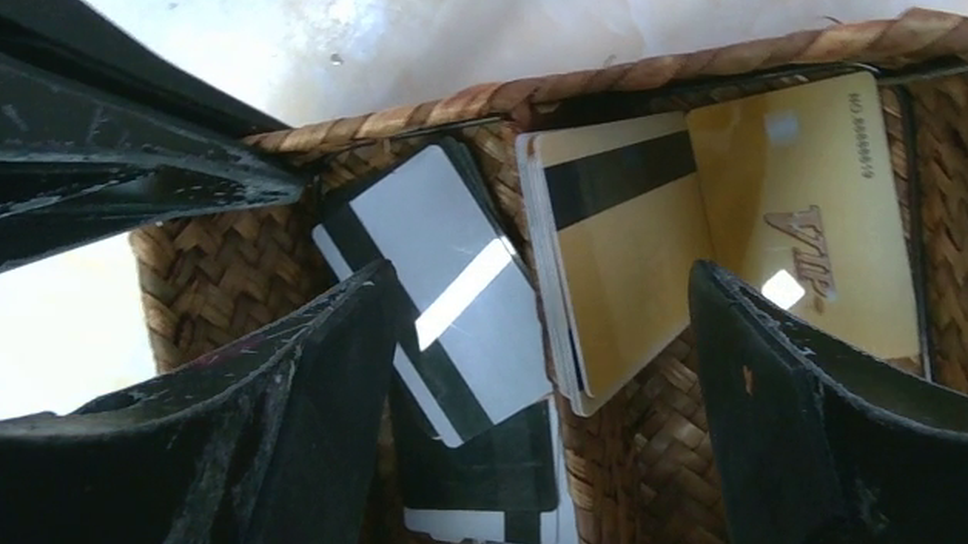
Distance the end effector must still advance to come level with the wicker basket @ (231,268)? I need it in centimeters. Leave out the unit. 1.9
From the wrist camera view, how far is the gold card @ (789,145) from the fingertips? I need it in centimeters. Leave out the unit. 9.0
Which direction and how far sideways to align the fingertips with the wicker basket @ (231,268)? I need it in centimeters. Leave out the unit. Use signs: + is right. -8.6
